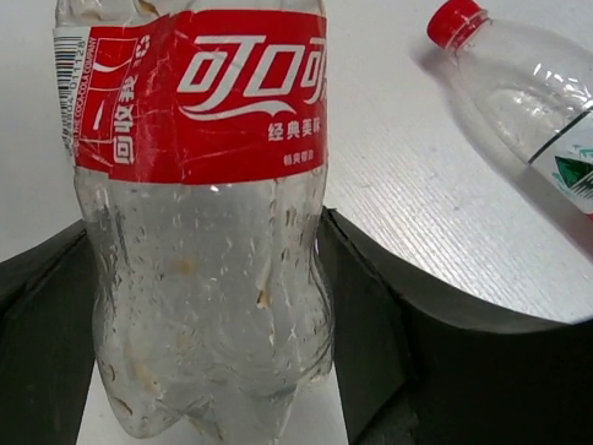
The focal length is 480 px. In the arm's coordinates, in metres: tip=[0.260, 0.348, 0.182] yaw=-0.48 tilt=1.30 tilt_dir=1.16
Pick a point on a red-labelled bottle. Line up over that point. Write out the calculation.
Red-labelled bottle: at (202, 110)
Spot straight below the gripper: (218, 220)
Error right in the picture ≈ 0.012 m, after correcting for the viewing angle (in raw pixels, the point is left of the landing spot)
Error up in the picture ≈ 0.004 m
Picture right, in the arm's axes = (cos(yaw), sin(yaw)) = (cos(-0.48), sin(-0.48)) = (0.887, -0.462)
Picture up, in the arm's axes = (-sin(yaw), cos(yaw)) = (0.462, 0.887)
Move = error right · picture right + error up · picture up = 0.012 · (0.887, -0.462) + 0.004 · (0.462, 0.887) = (0.012, -0.002) m
New position = tip + move = (0.260, 0.348) + (0.012, -0.002) = (0.272, 0.346) m
Length of the move = √(0.012² + (-0.002)²) = 0.012 m
Lined up before moving (within 0.02 m)? 0.012 < 0.02, so yes
